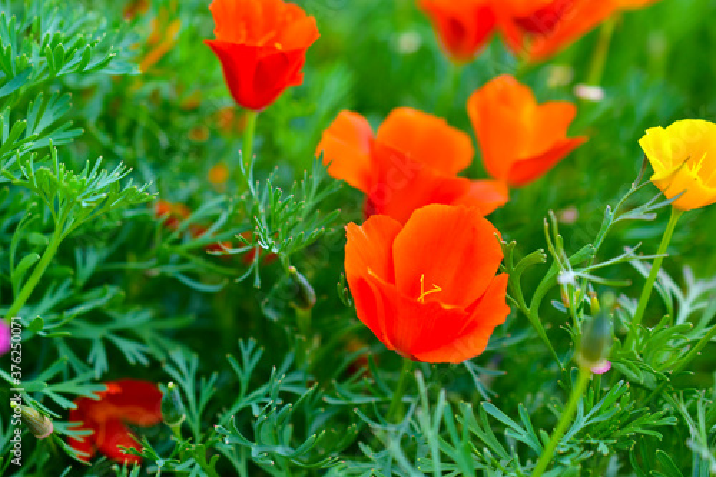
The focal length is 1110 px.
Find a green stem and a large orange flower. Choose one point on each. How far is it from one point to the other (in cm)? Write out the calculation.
Green stem: pixel (653, 275), depth ≈ 34.4 cm
Large orange flower: pixel (405, 164), depth ≈ 37.7 cm
Offset in the image plane ≈ 8.4 cm
Depth offset = 37.7 − 34.4 = 3.3 cm
Straight-line distance = √(offset in the image plane² + depth offset²) = √(8.4² + 3.3²) = 9.0 cm
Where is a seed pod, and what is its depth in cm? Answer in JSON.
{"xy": [301, 290], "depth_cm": 37.3}
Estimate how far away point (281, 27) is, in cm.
37.9
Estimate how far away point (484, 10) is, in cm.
47.8
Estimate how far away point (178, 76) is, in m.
0.481
